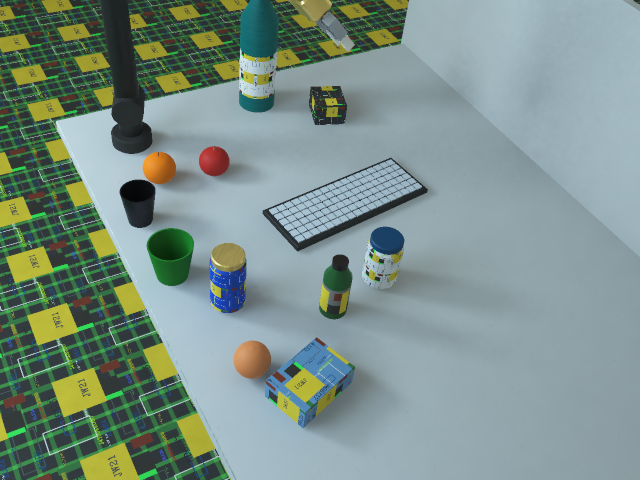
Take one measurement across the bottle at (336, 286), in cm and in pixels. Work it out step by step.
Actual size ~ 5.3 cm
Endpoints: (322, 284), (350, 289)
Apparent size = sqrt((350 - 322)**2 + (289 - 284)**2) = 28 px
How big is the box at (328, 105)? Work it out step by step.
Actual size ~ 9.8 cm
Endpoints: (328, 86), (328, 124)
Apparent size = 124 - 86 = 38 px
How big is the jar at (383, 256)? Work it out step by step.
Actual size ~ 12.4 cm
Endpoints: (377, 288), (389, 227)
Apparent size = sqrt((389 - 377)**2 + (288 - 227)**2) = 62 px
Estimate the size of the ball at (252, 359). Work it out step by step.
Actual size ~ 6.2 cm
Endpoints: (252, 341), (252, 378)
Apparent size = 378 - 341 = 37 px
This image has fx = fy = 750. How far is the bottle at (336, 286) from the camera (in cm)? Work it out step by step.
Distance = focal length * actual size / apparent size = 750 * 5.3 / 28 = 142.0 cm
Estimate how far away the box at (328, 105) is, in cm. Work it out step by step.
Distance = focal length * actual size / apparent size = 750 * 9.8 / 38 = 193.4 cm
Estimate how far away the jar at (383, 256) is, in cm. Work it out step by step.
Distance = focal length * actual size / apparent size = 750 * 12.4 / 62 = 150.0 cm
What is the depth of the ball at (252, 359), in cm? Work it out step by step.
Distance = focal length * actual size / apparent size = 750 * 6.2 / 37 = 125.7 cm
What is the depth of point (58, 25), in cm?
379.0
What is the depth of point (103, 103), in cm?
336.7
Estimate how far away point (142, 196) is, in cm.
154.4
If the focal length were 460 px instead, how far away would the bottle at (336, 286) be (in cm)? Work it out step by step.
Distance = focal length * actual size / apparent size = 460 * 5.3 / 28 = 87.1 cm
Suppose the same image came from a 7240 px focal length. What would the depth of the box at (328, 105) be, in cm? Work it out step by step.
Distance = focal length * actual size / apparent size = 7240 * 9.8 / 38 = 1867.2 cm
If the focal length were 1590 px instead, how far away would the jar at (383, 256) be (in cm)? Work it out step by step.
Distance = focal length * actual size / apparent size = 1590 * 12.4 / 62 = 318.0 cm
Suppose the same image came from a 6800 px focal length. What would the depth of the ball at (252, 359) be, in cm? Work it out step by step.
Distance = focal length * actual size / apparent size = 6800 * 6.2 / 37 = 1139.5 cm
